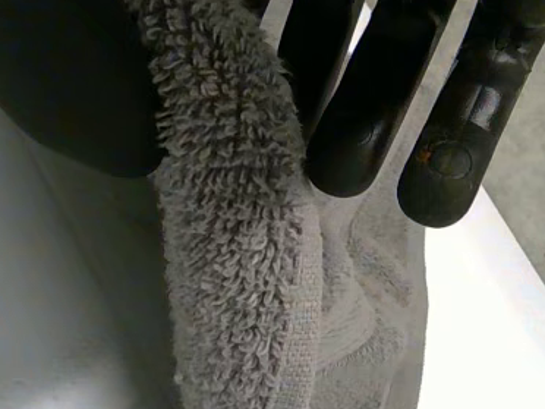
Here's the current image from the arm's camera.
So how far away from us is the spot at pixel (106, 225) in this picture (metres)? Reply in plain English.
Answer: The depth at the spot at pixel (106, 225) is 0.187 meters.
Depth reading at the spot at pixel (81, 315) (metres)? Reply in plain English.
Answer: The camera's distance to the spot at pixel (81, 315) comes out to 0.163 meters.
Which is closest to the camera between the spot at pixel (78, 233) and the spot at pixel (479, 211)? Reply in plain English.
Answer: In the depth comparison of the spot at pixel (78, 233) and the spot at pixel (479, 211), the closer one is the spot at pixel (78, 233).
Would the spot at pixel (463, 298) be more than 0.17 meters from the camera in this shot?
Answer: yes
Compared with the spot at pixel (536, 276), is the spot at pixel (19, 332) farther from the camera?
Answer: no
